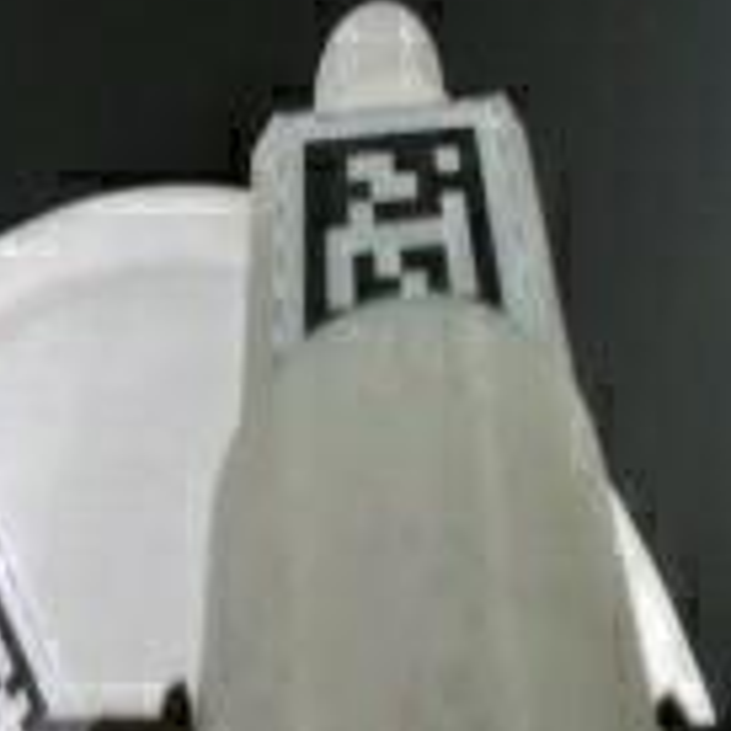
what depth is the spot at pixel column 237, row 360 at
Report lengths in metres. 0.155m
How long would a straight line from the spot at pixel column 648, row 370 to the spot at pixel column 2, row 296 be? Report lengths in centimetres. 12.0cm
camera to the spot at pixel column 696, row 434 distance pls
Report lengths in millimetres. 163mm
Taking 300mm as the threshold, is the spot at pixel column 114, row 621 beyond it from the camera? No
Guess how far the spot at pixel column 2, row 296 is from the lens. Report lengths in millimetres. 152mm
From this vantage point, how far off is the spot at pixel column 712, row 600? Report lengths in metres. 0.162m
